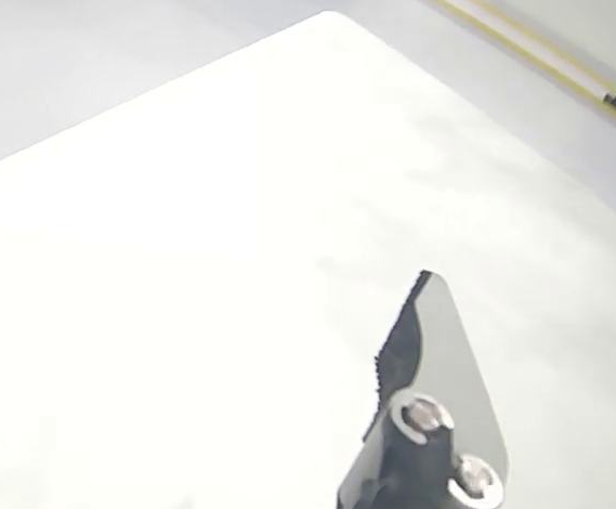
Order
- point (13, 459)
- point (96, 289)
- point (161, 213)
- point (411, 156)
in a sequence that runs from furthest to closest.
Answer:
point (411, 156) → point (161, 213) → point (96, 289) → point (13, 459)

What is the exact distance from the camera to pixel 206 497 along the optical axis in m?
0.285

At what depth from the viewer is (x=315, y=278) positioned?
440mm

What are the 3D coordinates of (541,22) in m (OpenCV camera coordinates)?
(1.165, -1.182, 3.009)

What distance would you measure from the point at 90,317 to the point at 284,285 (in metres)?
0.159

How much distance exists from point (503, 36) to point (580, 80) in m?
0.432

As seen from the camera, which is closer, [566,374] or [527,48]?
[566,374]

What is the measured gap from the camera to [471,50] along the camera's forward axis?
2.757 metres

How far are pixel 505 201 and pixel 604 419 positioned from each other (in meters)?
0.249

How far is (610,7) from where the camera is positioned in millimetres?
2849

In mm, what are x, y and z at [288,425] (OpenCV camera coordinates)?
(-12, 110, 344)

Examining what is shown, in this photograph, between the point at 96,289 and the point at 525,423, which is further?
the point at 525,423

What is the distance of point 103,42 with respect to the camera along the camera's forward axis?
1547 mm

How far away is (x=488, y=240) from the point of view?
0.599 meters

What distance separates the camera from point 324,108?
0.612 m

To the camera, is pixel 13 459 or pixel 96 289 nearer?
pixel 13 459

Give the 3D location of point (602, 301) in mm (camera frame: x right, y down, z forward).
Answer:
(298, 49, 635)

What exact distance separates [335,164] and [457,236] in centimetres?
14.0

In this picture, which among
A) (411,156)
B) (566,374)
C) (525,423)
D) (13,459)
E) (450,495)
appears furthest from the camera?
(411,156)

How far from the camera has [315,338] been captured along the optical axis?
401mm

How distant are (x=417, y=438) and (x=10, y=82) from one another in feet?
4.915

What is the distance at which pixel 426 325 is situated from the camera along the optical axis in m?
0.114

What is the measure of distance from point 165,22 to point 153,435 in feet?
5.909
